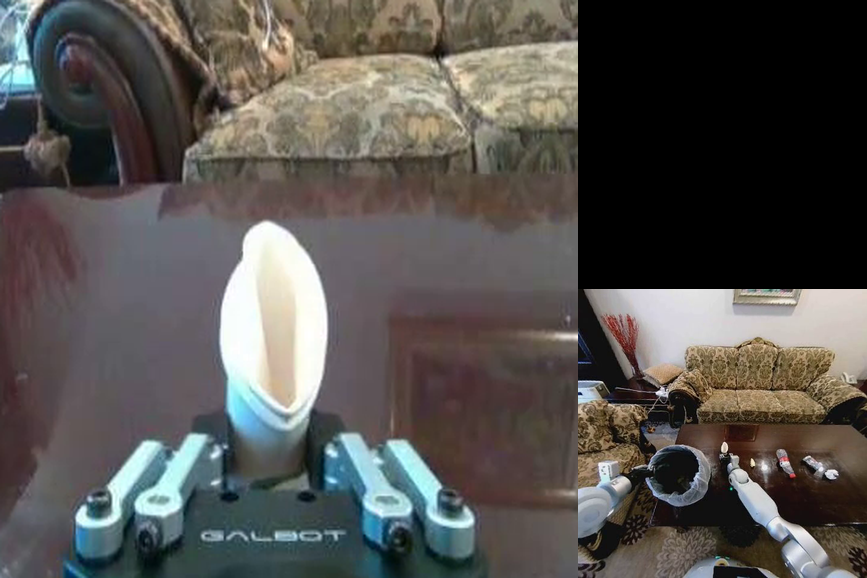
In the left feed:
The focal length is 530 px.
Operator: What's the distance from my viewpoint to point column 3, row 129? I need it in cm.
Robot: about 109.9 centimeters
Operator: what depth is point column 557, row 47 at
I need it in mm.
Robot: about 1188 millimeters
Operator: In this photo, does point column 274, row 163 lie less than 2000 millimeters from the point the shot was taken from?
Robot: yep
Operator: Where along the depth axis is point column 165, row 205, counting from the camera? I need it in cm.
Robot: about 53.0 centimeters
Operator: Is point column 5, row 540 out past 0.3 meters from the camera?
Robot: nope
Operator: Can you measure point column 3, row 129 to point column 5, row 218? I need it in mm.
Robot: about 717 millimeters
